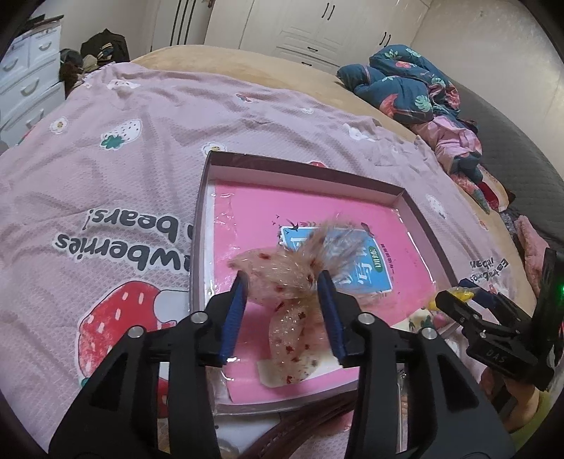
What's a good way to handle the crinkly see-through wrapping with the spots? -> Pinch it gently at its bunched middle and lift slowly so it doesn't tear or slip.
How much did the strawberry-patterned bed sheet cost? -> The photo doesn't show what the sheet cost, so I can't tell.
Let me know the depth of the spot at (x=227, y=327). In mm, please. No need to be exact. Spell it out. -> Seventy-seven millimetres
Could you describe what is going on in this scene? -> Black gripper fingers are reaching over a shallow box with a pink inside, which sits on a bed with a strawberry-patterned sheet. A clear, spotted piece of wrapping is bunched up between the fingers, and a hand is holding another black gripper at the right. Bundled bedding, white drawers and pale cupboards are in the background.
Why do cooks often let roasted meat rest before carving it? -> Resting helps the meat hold on to its juices, so less runs out when it is cut.
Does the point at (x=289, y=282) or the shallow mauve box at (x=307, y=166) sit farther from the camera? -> The shallow mauve box
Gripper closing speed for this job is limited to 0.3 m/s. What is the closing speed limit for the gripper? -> 0.3 m/s.
